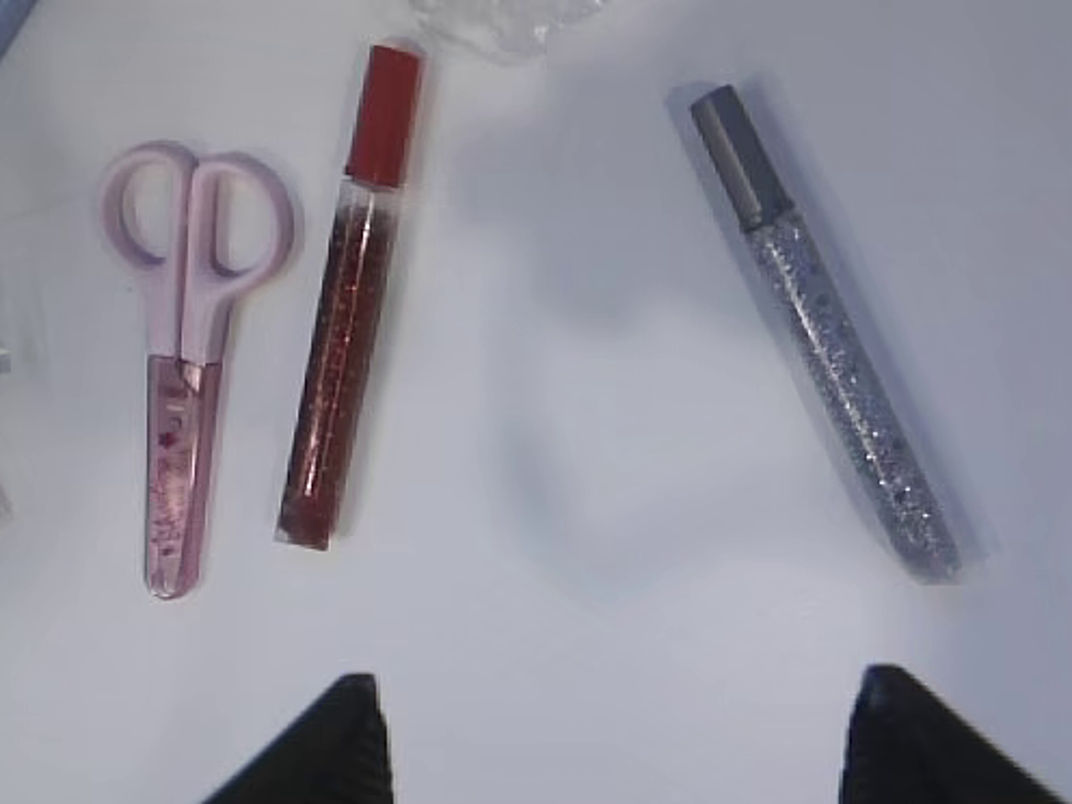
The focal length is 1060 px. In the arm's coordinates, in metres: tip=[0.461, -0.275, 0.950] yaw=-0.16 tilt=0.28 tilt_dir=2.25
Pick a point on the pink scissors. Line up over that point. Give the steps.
Pink scissors: pixel (191, 292)
Spot straight below the gripper: (725, 432)
Offset right in the image ~ -0.143 m
Offset up in the image ~ 0.033 m
Image right, in the arm's axes = (cos(yaw), sin(yaw)) = (cos(-0.16), sin(-0.16)) = (0.987, -0.159)
Image up, in the arm's axes = (-sin(yaw), cos(yaw)) = (0.159, 0.987)
Move = offset right * image right + offset up * image up = -0.143 * (0.987, -0.159) + 0.033 * (0.159, 0.987) = (-0.136, 0.055) m
Target = tip + move = (0.461, -0.275) + (-0.136, 0.055) = (0.325, -0.220) m
Distance to move = sqrt((-0.136)**2 + 0.055**2) = 0.147 m
Lined up already (within 0.02 m)? 0.147 >= 0.02, so no
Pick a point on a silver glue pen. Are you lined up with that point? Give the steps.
Silver glue pen: pixel (867, 426)
Spot straight below the gripper: (725, 432)
Offset right in the image ~ 0.035 m
Offset up in the image ~ 0.006 m
Image right, in the arm's axes = (cos(yaw), sin(yaw)) = (cos(-0.16), sin(-0.16)) = (0.987, -0.159)
Image up, in the arm's axes = (-sin(yaw), cos(yaw)) = (0.159, 0.987)
Move = offset right * image right + offset up * image up = 0.035 * (0.987, -0.159) + 0.006 * (0.159, 0.987) = (0.035, 0.000) m
Target = tip + move = (0.461, -0.275) + (0.035, 0.000) = (0.496, -0.275) m
Distance to move = sqrt(0.035**2 + 0.000**2) = 0.035 m
Lined up (within 0.02 m)? 0.035 >= 0.02, so no
